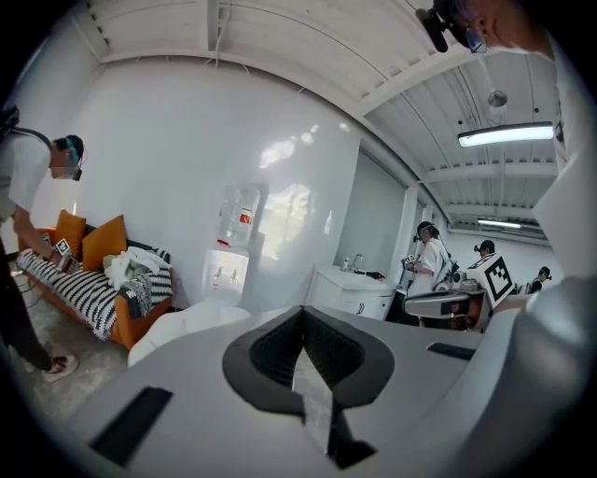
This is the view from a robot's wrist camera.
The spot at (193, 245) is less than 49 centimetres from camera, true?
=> no
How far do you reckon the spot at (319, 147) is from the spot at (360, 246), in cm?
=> A straight line from the spot at (319, 147) to the spot at (360, 246) would be 137.6 centimetres long.
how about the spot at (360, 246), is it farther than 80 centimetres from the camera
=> yes
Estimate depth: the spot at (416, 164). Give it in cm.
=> The distance from the camera to the spot at (416, 164) is 189.3 centimetres.
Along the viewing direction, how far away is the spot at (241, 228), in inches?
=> From the lens, the spot at (241, 228) is about 37.1 inches away.
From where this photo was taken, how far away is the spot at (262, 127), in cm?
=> Along the camera's viewing axis, the spot at (262, 127) is 113.0 centimetres out.
